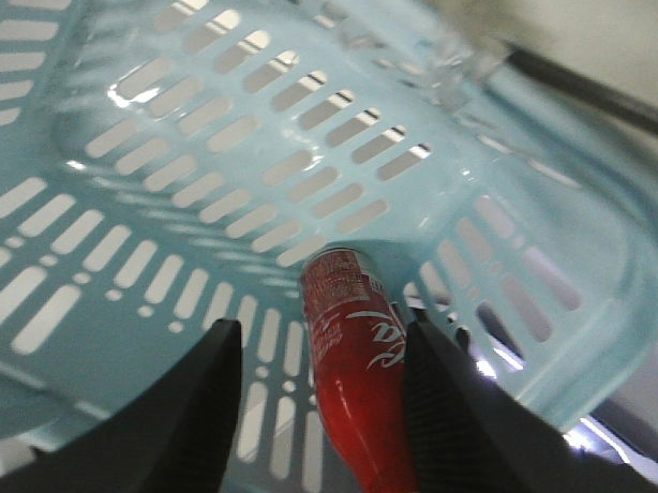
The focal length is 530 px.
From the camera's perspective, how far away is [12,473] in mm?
64

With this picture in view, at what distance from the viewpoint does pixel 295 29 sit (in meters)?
0.294

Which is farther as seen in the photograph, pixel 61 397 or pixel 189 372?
pixel 61 397

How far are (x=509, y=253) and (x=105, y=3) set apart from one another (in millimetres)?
255

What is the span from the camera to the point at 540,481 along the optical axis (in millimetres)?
63

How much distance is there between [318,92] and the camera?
311 mm

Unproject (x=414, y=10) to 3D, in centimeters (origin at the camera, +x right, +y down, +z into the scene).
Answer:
(2.6, -7.1, 15.6)

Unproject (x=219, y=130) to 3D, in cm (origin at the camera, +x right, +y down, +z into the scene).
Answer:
(-6.9, -7.3, 32.7)

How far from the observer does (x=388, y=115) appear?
0.314 meters

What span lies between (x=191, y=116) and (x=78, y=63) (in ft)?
0.231

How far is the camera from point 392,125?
31.7cm

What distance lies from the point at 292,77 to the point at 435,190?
11.3 centimetres

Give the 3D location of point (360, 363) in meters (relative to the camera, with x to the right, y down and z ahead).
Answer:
(0.015, 0.056, 0.253)

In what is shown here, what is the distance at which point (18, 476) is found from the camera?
62 mm

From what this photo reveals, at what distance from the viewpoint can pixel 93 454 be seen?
67 mm

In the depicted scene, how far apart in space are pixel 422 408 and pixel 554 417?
0.390 feet

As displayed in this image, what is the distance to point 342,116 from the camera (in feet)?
1.037

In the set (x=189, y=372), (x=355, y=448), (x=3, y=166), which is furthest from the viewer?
(x=3, y=166)

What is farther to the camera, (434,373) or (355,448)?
(355,448)

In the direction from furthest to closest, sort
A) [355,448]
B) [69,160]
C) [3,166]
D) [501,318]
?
[69,160] → [3,166] → [501,318] → [355,448]

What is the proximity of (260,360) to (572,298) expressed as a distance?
18.8cm

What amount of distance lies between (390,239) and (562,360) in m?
0.166

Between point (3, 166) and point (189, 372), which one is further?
point (3, 166)
